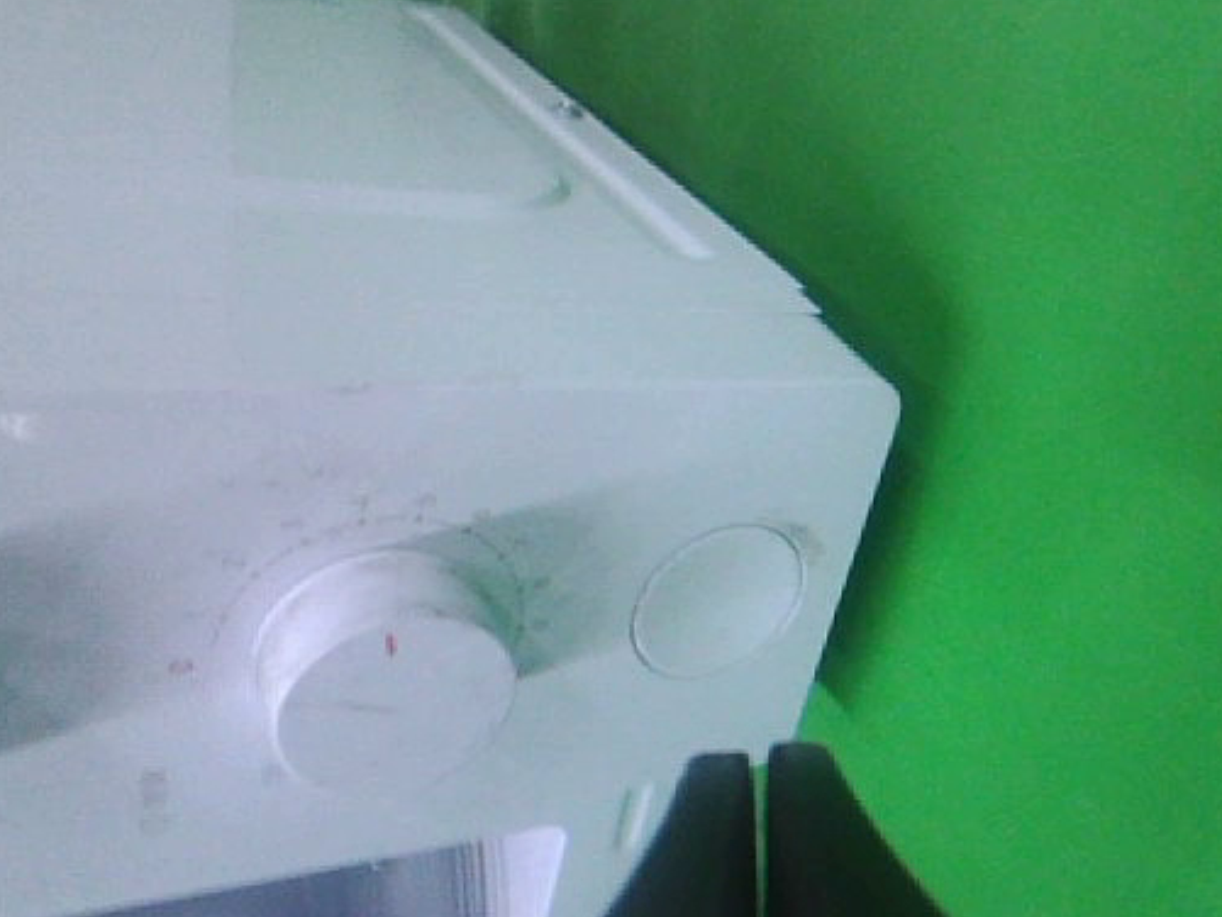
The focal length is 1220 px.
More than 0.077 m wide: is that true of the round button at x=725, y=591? No.
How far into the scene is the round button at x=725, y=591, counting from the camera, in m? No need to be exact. 0.22 m.
